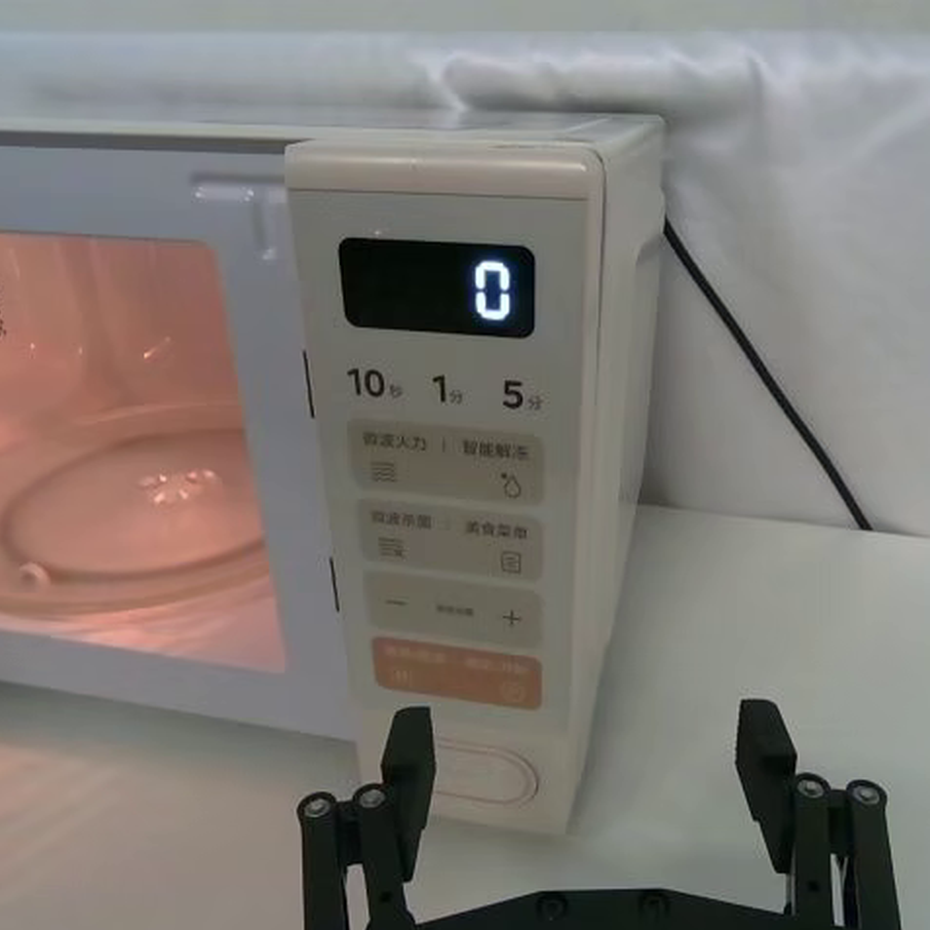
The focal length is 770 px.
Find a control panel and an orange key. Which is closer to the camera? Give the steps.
Control panel: pixel (443, 449), depth: about 22.2 cm
Orange key: pixel (455, 675), depth: about 25.9 cm
Comparison: 22.2 < 25.9
Closer: control panel
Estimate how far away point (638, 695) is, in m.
0.382
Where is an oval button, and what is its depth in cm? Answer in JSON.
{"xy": [476, 775], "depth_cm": 28.0}
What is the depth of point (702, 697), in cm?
38.1
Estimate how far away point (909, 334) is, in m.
0.455
